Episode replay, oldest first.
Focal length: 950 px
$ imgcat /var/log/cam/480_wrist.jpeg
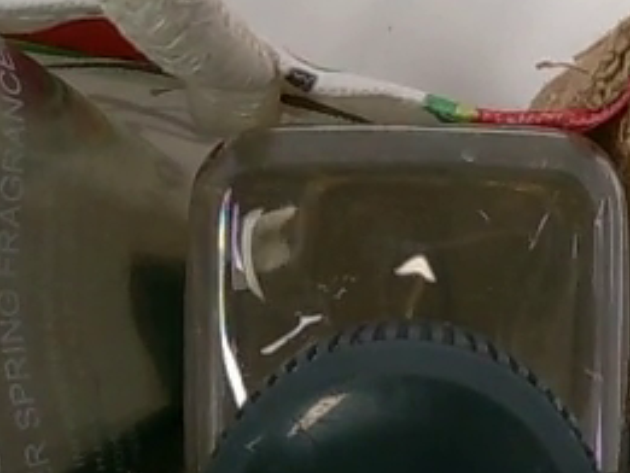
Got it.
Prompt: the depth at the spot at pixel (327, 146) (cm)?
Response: 10.0 cm

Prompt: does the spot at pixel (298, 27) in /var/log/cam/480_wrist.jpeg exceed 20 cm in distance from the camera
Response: yes

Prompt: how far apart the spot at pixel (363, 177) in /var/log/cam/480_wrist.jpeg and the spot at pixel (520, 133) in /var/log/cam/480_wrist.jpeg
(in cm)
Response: 1.7 cm

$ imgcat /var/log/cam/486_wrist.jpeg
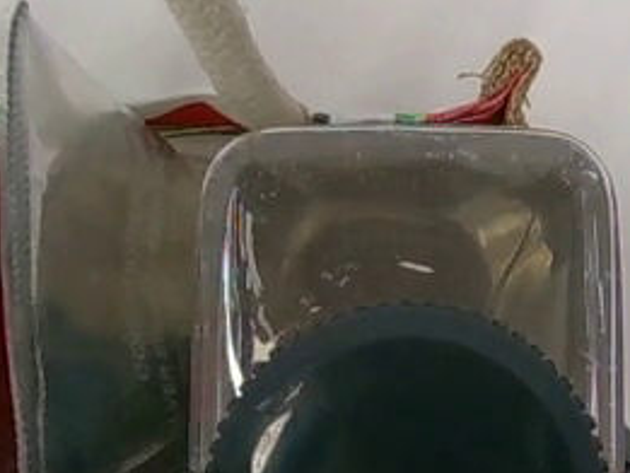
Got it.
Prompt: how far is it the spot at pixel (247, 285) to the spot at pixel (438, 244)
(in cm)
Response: 2.0 cm

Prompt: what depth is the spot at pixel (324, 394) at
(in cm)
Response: 8.0 cm

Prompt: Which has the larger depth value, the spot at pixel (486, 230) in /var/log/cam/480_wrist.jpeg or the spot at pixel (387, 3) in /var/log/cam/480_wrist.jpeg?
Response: the spot at pixel (387, 3) in /var/log/cam/480_wrist.jpeg

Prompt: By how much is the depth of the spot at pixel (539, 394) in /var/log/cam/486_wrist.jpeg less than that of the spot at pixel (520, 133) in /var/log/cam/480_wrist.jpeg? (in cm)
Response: 2.0 cm

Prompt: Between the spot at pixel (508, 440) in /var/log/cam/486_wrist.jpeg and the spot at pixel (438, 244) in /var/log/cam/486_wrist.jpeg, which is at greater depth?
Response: the spot at pixel (438, 244) in /var/log/cam/486_wrist.jpeg

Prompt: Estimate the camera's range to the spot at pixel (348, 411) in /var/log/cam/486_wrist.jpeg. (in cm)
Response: 8.0 cm

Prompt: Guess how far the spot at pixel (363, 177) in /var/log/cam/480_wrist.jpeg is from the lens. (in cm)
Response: 9.9 cm

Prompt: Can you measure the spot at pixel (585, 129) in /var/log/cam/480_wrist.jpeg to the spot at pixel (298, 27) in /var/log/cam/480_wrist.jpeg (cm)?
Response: 16.2 cm

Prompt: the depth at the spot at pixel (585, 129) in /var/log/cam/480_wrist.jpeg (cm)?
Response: 10.6 cm

